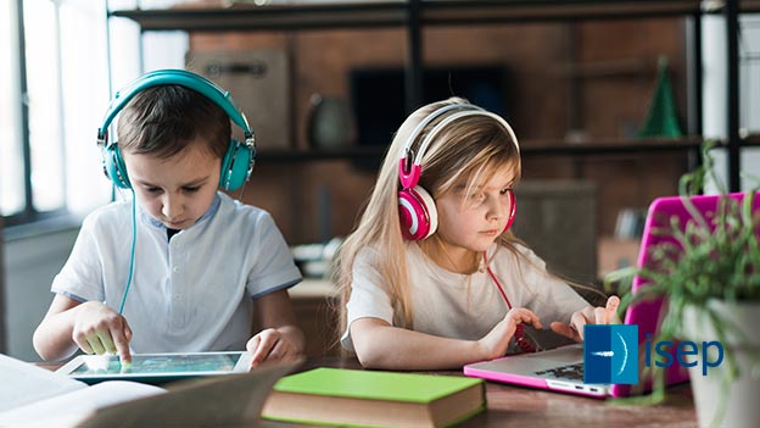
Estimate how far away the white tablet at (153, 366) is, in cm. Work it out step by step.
Edges: (56, 371), (249, 367)
True span across the view ≈ 23.9 cm
Span in pixels = √((249 − 56)² + (371 − 367)²) = 193 px
Focal length ≈ 910 px
Distance from the camera = focal length × true span ÷ span in pixels = 910 × 23.9 ÷ 193 = 112.7 cm
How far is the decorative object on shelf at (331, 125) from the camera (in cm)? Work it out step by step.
Edges: (330, 96), (330, 149)
True span across the view ≈ 16.1 cm
Span in pixels = 149 − 96 = 53 px
Distance from the camera = focal length × true span ÷ span in pixels = 910 × 16.1 ÷ 53 = 276.4 cm
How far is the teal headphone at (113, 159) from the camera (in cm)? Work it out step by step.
Edges: (97, 133), (254, 133)
True span across the view ≈ 24.0 cm
Span in pixels = 254 − 97 = 157 px
Distance from the camera = focal length × true span ÷ span in pixels = 910 × 24.0 ÷ 157 = 139.1 cm
